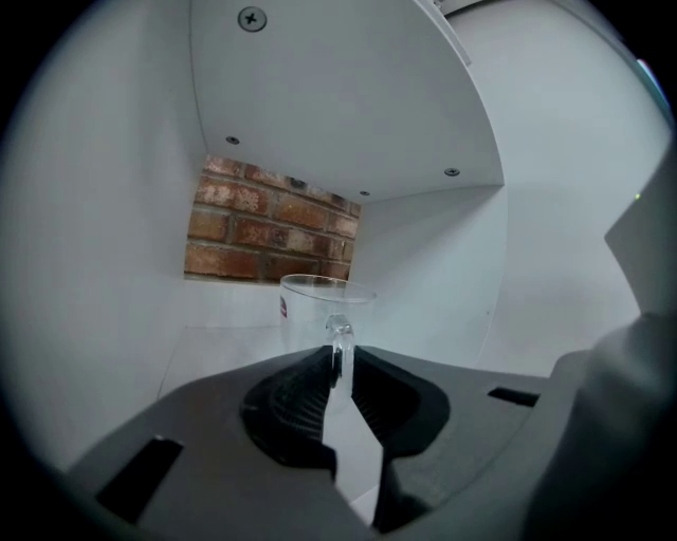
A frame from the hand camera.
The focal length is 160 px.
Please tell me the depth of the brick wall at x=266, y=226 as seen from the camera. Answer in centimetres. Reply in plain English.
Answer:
Looks like 28 cm.
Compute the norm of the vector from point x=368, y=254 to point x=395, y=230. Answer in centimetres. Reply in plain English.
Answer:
That's roughly 6 cm.
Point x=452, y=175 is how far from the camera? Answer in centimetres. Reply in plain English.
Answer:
That's 13 cm.
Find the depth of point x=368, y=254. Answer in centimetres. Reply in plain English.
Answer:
Point x=368, y=254 sits about 26 cm away.
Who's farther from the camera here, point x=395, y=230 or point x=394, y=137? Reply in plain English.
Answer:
I think point x=395, y=230.
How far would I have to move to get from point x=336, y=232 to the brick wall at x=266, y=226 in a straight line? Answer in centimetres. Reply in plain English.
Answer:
My estimate is 16 cm.
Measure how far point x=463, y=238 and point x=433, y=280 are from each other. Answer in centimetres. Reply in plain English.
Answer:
Approximately 6 cm.
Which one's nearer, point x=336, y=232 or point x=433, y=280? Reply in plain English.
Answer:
Should be point x=433, y=280.
